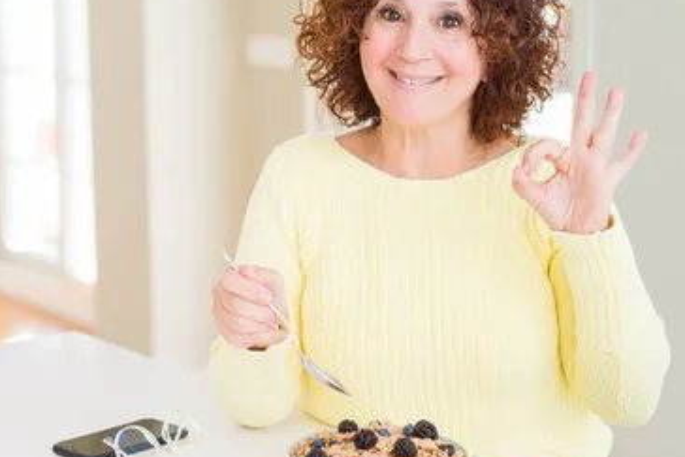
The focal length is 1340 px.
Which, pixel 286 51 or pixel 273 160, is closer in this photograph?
pixel 273 160

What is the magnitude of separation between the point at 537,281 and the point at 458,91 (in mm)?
274

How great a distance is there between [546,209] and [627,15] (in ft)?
4.33

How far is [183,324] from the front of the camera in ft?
13.0

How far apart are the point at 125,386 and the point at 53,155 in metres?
3.42

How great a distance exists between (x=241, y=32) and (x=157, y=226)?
0.62 m

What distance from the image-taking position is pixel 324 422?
170 centimetres

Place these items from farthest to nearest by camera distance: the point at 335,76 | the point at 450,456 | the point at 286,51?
the point at 286,51 → the point at 335,76 → the point at 450,456

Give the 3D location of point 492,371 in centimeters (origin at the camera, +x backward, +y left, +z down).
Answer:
(-167, -19, 18)

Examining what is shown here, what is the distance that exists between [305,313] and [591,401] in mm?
395

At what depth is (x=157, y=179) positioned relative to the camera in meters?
3.86

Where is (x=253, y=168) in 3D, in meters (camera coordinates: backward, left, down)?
(-3.96, 0.26, -0.18)

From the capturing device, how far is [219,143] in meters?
3.95

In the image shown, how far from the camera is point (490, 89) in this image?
1.81m

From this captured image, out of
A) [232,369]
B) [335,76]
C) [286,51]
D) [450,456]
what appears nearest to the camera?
[450,456]

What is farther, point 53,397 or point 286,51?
point 286,51

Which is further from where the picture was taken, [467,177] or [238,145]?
[238,145]

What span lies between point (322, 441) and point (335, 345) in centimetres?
39

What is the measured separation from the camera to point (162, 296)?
3924 mm

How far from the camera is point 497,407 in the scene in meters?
1.68

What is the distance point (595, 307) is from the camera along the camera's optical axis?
151cm

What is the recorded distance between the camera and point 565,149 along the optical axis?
1.53 meters

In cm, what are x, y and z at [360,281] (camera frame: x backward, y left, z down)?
(-174, -2, 7)
